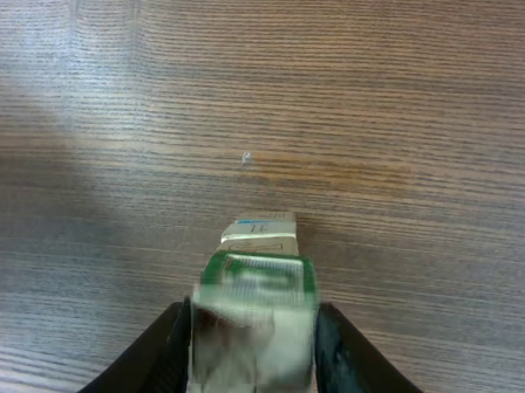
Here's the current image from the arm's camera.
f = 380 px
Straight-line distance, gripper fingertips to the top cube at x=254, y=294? 0.8 cm
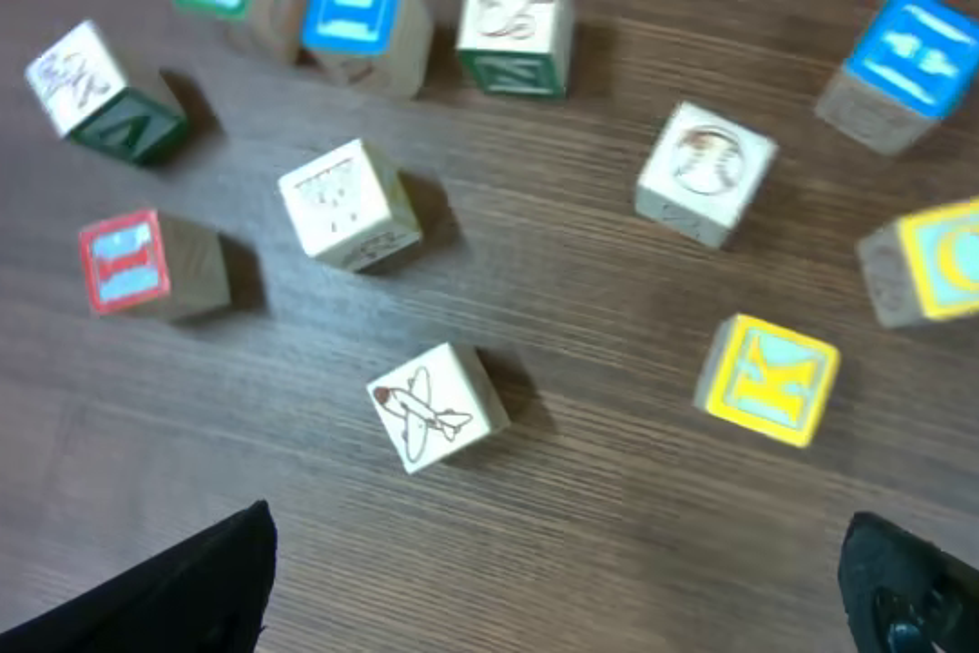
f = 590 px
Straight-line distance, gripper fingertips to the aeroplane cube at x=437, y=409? 8.9 cm
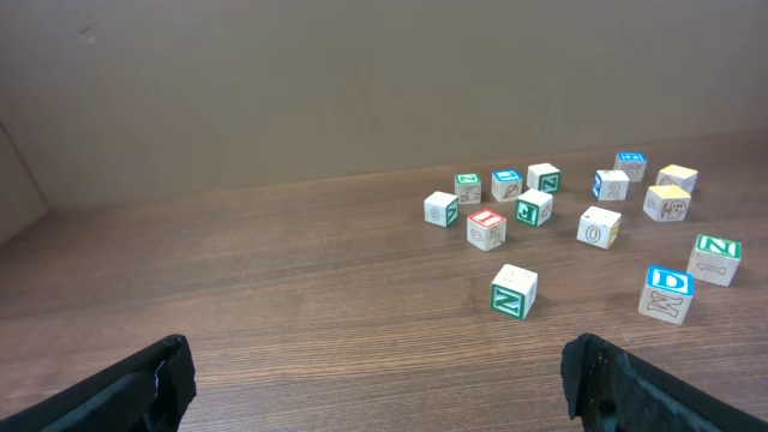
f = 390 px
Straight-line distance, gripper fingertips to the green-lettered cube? 24.9 cm
